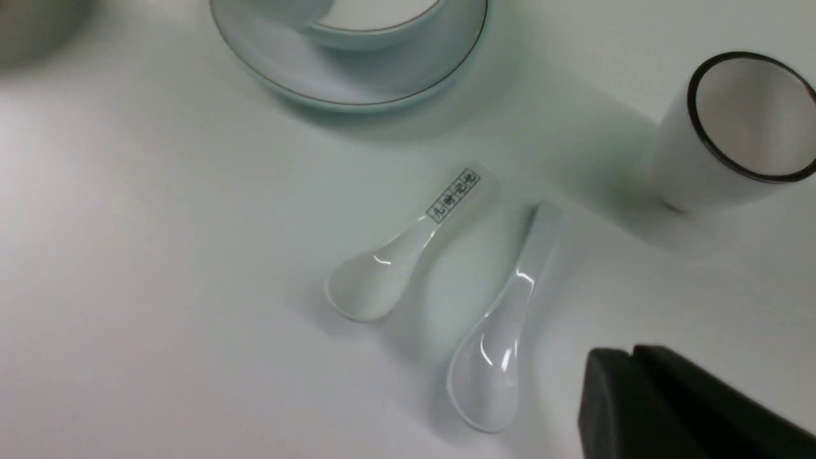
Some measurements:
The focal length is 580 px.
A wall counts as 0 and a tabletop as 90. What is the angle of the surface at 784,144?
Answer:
about 50°
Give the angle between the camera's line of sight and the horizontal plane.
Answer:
about 68°
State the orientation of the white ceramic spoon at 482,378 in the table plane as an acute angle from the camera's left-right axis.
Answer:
about 72°
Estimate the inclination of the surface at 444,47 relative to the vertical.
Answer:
about 79°
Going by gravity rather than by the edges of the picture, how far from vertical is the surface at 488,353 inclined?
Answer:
about 90°
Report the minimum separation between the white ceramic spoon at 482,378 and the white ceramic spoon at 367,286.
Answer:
about 1.2 inches
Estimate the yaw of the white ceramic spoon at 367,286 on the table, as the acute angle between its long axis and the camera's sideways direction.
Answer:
about 47°
